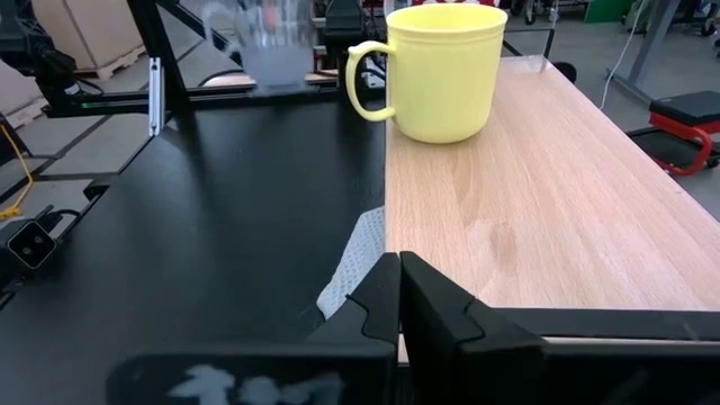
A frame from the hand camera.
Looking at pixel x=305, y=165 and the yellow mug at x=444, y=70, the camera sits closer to the yellow mug at x=444, y=70.
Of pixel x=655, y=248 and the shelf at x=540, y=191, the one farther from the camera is the shelf at x=540, y=191.
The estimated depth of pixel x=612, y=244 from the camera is 200 millimetres.
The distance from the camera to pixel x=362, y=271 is 359 millimetres.
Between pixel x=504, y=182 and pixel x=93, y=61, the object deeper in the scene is pixel x=93, y=61.
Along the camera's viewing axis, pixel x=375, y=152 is 560 millimetres out.
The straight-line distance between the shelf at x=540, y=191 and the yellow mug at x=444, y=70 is 105 millimetres.
